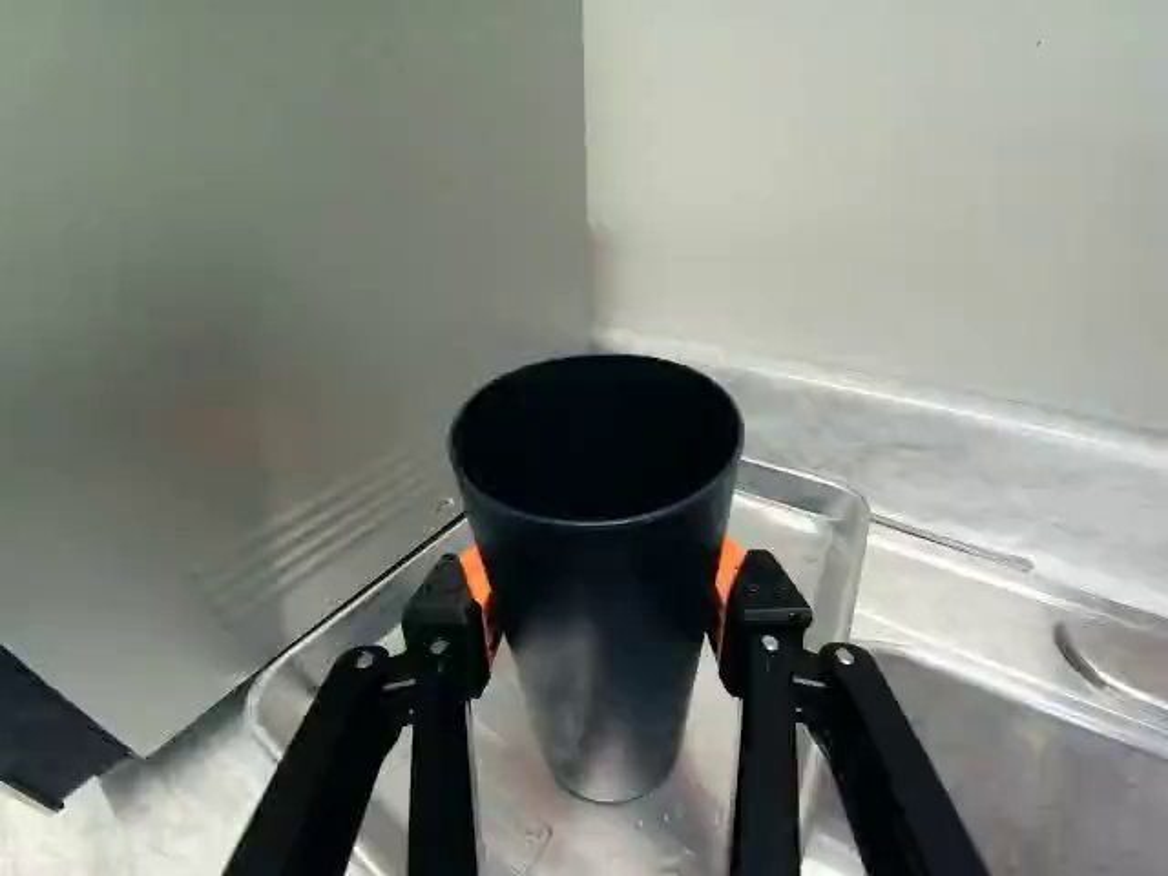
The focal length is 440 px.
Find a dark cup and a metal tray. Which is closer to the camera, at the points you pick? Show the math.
Dark cup: pixel (594, 460), depth ≈ 15.8 cm
Metal tray: pixel (796, 515), depth ≈ 33.0 cm
Compare the depths: 15.8 < 33.0
Closer: dark cup
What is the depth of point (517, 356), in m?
0.293
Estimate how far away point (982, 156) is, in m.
0.240
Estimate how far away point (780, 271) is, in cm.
32.4
